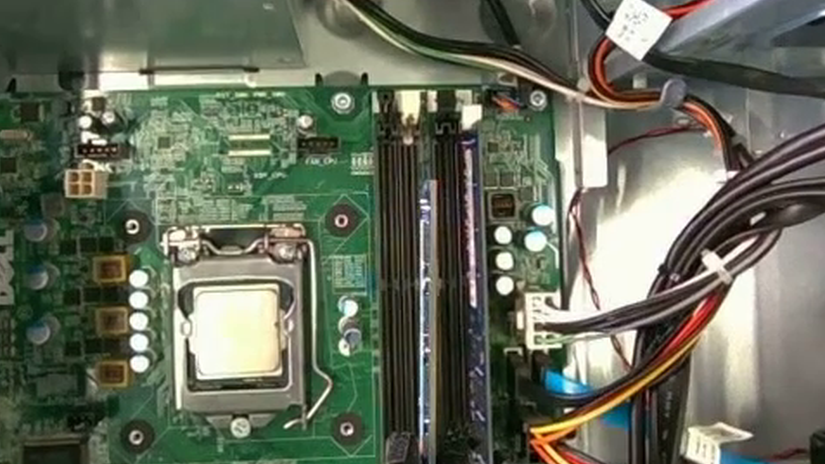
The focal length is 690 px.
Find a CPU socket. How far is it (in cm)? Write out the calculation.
Pixel: (241, 276)
Edges: (237, 228), (241, 416)
Apparent span = sqrt((241 - 237)**2 + (416 - 228)**2) = 188 px
Real span ~ 6.7 cm
Depth = focal length * real span / apparent span = 690 * 6.7 / 188 = 24.6 cm
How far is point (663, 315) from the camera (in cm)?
20.3
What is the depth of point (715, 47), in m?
0.190
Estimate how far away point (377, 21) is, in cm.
24.5
